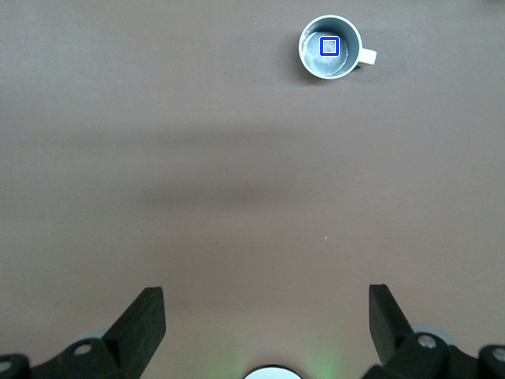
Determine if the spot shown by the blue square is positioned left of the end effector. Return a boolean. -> false
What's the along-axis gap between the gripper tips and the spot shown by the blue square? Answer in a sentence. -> Ignoring sideways offset, the spot shown by the blue square is ahead of the fingertips along the tool axis by 396 millimetres.
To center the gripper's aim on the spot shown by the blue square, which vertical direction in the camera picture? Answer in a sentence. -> Going by the hand-eye camera, the hand must shift toward the spot shown by the blue square up.
